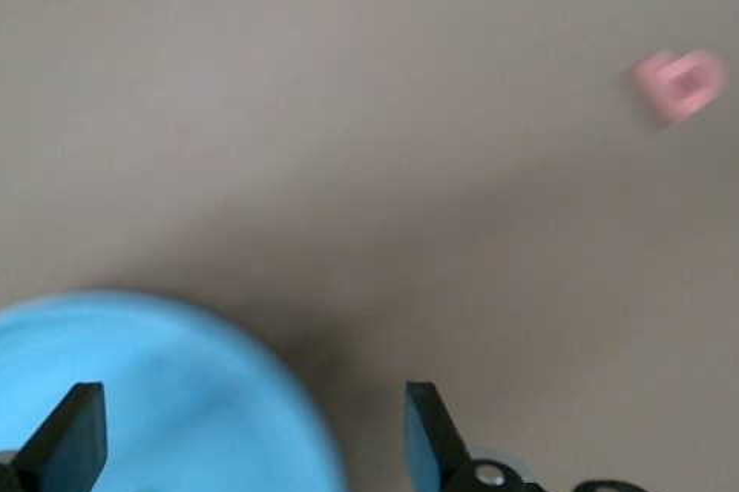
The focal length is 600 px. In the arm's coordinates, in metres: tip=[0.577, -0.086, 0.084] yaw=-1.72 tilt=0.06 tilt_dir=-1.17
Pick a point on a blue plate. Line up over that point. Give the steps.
Blue plate: at (221, 449)
Going straight down, the gripper lands at: (258, 308)
Gap right in the picture: about -0.017 m
Gap up in the picture: about -0.057 m
Picture right, in the arm's axes = (cos(yaw), sin(yaw)) = (cos(-1.72), sin(-1.72)) = (-0.149, -0.989)
Picture up, in the arm's axes = (-sin(yaw), cos(yaw)) = (0.989, -0.149)
Move = gap right * picture right + gap up * picture up = -0.017 * (-0.149, -0.989) + (-0.057) * (0.989, -0.149) = (-0.054, 0.025) m
Target = tip + move = (0.577, -0.086) + (-0.054, 0.025) = (0.523, -0.061) m
Distance to move = sqrt((-0.054)^2 + 0.025^2) = 0.060 m
Lined up before moving (within 0.02 m)? 0.060 >= 0.02, so no
